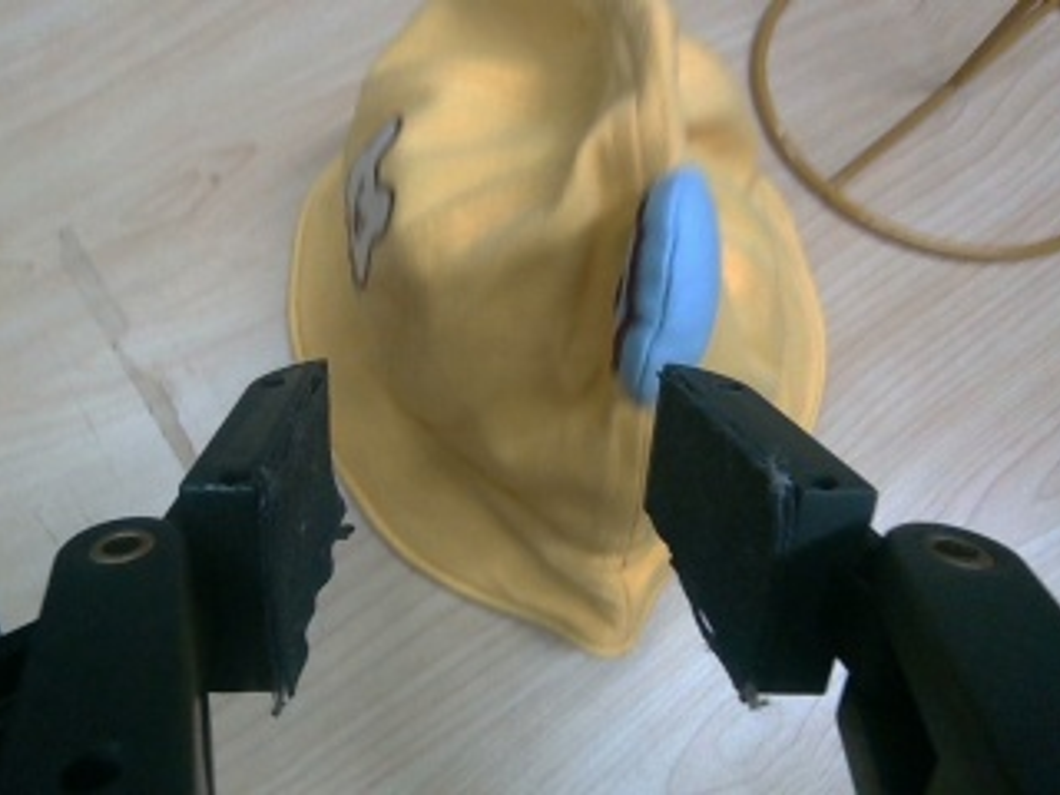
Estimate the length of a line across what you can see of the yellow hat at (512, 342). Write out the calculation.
Real size ~ 17.0 cm
Opposite edges: (368, 519), (727, 80)
Apparent size = sqrt((727 - 368)**2 + (519 - 80)**2) = 567 px
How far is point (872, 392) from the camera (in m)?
0.26
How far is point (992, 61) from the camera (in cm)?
30.4
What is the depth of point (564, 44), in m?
0.18
